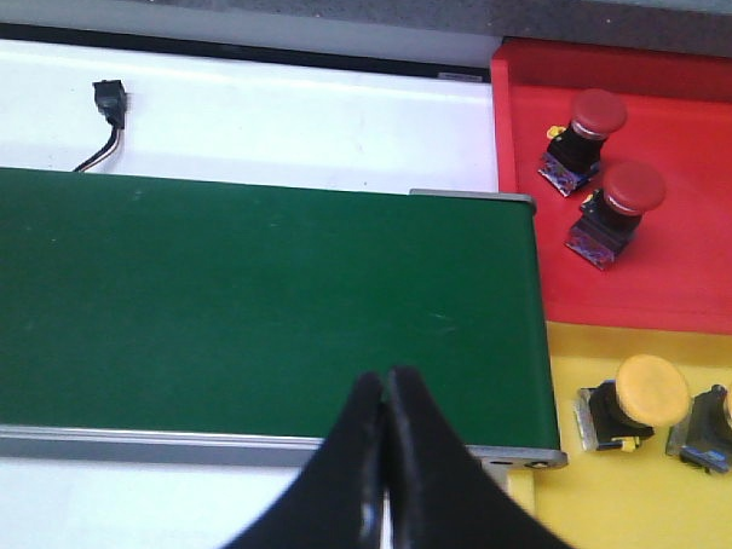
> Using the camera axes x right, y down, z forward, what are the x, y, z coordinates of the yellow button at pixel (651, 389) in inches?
5.3, 2.7, 11.9
